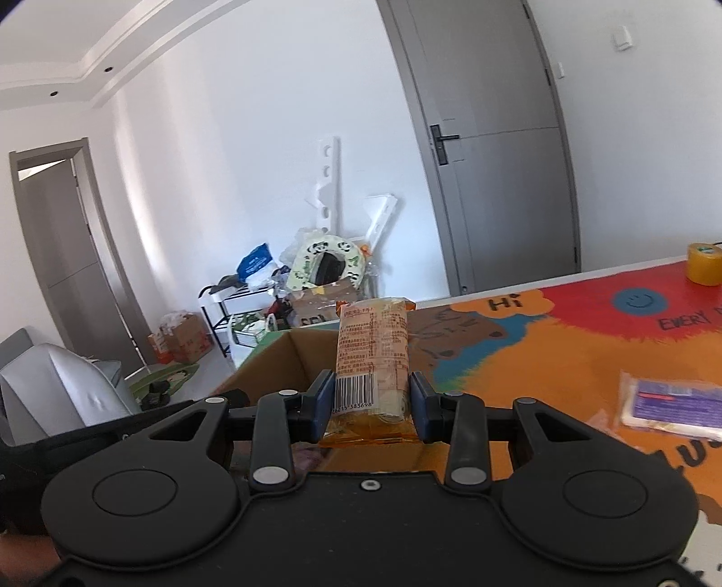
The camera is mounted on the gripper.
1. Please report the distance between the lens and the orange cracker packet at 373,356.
Along the camera's viewing axis, the orange cracker packet at 373,356 is 13.9cm out.
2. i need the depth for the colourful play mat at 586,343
The colourful play mat at 586,343 appears at a camera distance of 34.7cm.
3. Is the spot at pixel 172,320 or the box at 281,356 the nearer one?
Of the two, the spot at pixel 172,320 and the box at 281,356, the one nearest the camera is the box at 281,356.
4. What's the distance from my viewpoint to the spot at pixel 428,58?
The spot at pixel 428,58 sits 149.7cm from the camera.
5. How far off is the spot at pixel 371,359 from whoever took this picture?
The estimated depth of the spot at pixel 371,359 from the camera is 13.9cm.
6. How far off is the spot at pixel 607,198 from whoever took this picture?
The spot at pixel 607,198 lies at roughly 127.7cm from the camera.
